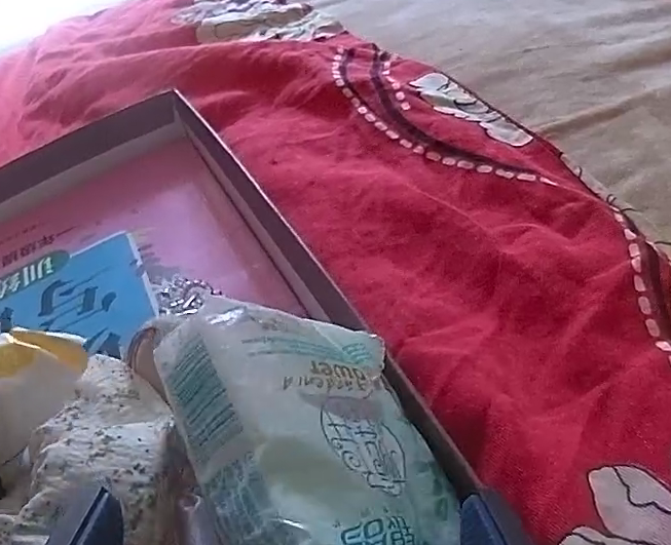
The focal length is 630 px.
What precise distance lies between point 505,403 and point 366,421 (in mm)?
55

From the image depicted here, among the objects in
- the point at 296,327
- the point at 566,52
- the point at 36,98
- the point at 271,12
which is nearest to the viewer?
the point at 296,327

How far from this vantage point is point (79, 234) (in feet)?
0.95

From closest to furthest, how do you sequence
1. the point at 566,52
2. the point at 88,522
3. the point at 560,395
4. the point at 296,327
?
the point at 88,522 < the point at 296,327 < the point at 560,395 < the point at 566,52

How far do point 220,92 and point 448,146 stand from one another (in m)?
0.17

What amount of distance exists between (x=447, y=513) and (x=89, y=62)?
0.45 meters

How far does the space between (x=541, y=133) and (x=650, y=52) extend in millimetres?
131

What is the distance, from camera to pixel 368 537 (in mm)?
106

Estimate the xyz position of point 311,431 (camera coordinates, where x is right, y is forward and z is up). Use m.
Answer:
(-0.004, 0.120, -0.031)

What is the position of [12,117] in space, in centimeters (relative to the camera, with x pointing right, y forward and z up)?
(-25.1, 44.5, 12.8)

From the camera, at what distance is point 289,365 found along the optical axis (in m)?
0.13

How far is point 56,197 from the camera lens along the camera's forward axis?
12.52 inches

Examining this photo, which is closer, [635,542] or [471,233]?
[635,542]

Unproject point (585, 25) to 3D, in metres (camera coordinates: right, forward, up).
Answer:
(0.166, 0.378, 0.167)

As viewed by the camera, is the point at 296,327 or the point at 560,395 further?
the point at 560,395

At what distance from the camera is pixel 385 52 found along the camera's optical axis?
14.23 inches

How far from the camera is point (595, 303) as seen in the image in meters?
0.19

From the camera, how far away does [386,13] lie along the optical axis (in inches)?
18.01

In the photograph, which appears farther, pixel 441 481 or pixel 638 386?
pixel 638 386

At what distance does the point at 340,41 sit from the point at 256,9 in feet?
0.47

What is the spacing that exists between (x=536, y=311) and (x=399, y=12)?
33.4 cm

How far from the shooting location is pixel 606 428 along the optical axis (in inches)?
6.25

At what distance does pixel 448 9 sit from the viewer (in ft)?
1.45
